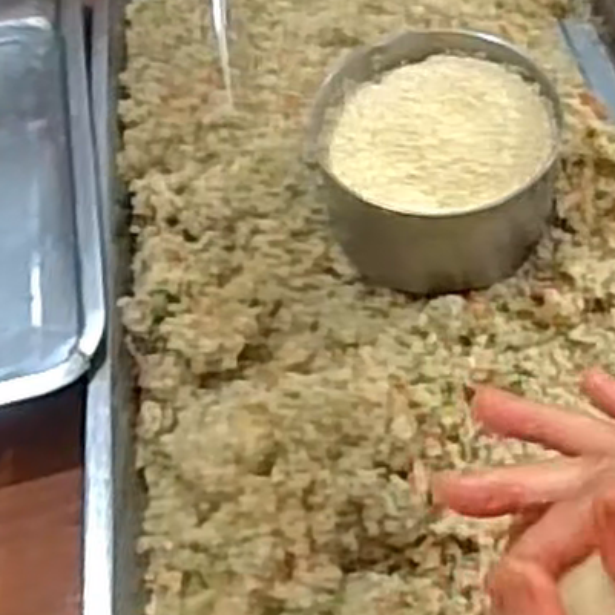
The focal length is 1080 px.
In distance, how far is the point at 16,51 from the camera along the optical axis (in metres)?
0.818

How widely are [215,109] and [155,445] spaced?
0.207m

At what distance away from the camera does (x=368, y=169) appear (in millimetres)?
611

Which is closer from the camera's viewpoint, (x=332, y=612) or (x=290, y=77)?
(x=332, y=612)

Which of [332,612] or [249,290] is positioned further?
[249,290]

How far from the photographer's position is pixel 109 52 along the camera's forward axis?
750mm

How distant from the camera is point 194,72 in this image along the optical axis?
2.347 ft

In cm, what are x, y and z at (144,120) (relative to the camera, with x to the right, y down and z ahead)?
(-10.5, -12.3, 71.6)

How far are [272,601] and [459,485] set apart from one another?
0.675 feet

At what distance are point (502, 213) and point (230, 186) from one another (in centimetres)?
16.9

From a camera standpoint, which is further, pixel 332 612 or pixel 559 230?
pixel 559 230

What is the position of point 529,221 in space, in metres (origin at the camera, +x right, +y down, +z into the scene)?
(0.126, -0.049, 0.604)

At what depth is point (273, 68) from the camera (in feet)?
2.301

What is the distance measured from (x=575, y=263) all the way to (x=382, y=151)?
0.421ft

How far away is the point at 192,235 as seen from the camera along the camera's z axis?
25.58 inches

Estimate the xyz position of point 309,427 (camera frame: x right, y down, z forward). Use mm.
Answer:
(2, 57, 550)

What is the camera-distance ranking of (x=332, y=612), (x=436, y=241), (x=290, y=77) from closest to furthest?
(x=332, y=612) < (x=436, y=241) < (x=290, y=77)

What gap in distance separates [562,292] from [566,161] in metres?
0.102

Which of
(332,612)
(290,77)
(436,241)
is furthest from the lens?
(290,77)

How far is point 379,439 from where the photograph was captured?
53.1 cm

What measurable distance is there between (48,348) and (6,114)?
211 millimetres

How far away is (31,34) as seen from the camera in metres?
0.824

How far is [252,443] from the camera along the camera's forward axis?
0.560 m
